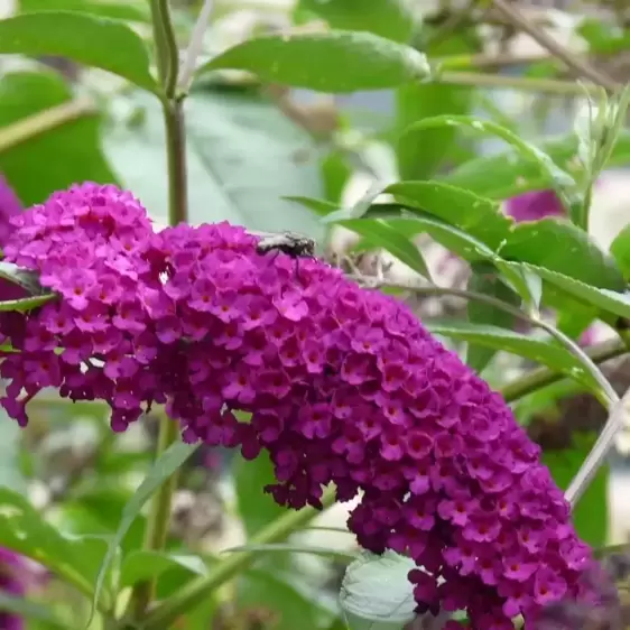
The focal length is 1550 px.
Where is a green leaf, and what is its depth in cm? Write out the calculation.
Location: (325, 62)
Edges: (202, 66), (428, 66)
Span in pixels = 428 - 202 = 226 px
True span ≈ 4.1 cm
Depth = focal length · true span / span in pixels = 1550 · 4.1 / 226 = 28.1 cm
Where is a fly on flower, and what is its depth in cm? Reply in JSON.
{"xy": [286, 246], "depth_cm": 23.2}
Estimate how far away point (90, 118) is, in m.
0.38
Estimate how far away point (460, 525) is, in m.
0.22
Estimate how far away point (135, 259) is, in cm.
22.7
